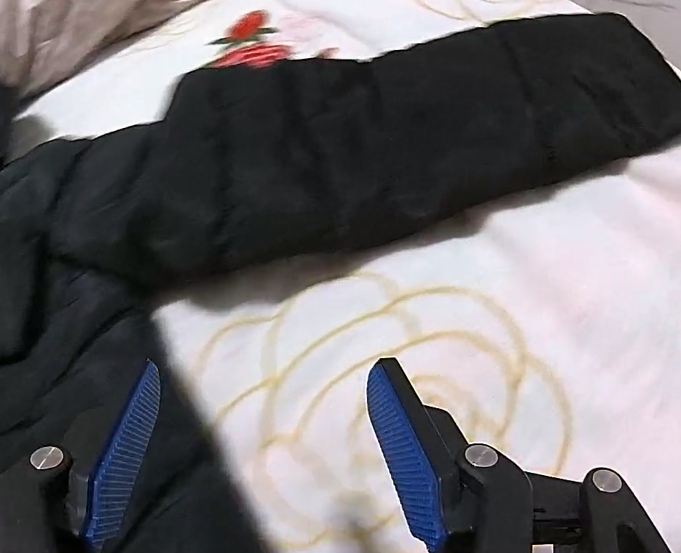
> Depth estimate for the point at (394, 532), please. In centimetres, please. No need to be exact.
18
> Need depth of the point at (462, 262) from the camera. In centimetres, please. No need to be exact.
23
> Which is closer: the point at (276, 28), the point at (272, 218)?
point at (272, 218)
> Along the viewing direction, how far away is the point at (461, 194)? In centimetres, please. No need to be exact.
23
> Straight-line distance, the point at (461, 194) to the point at (394, 532)? In centimetres, please. No need to be exact.
17
